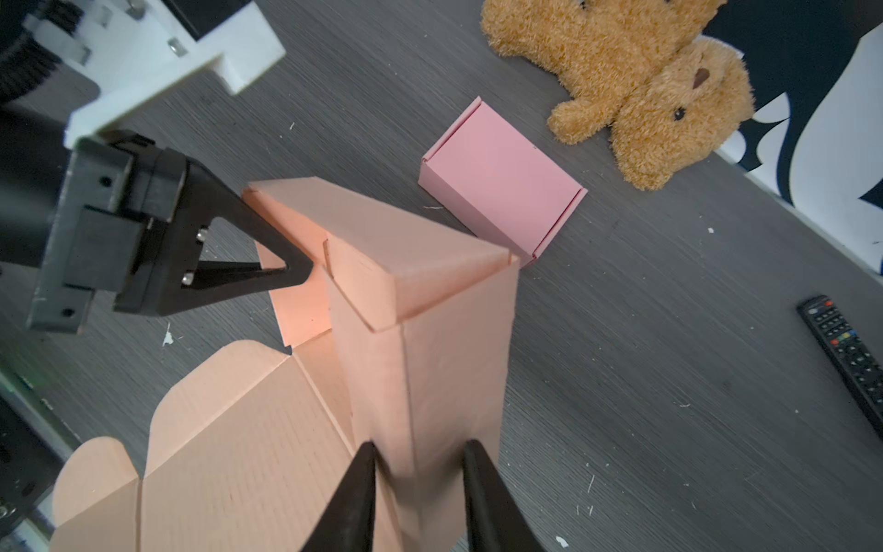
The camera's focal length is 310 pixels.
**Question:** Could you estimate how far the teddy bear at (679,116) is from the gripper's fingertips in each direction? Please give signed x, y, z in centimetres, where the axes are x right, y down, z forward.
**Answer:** [27.6, -21.3, 23.5]

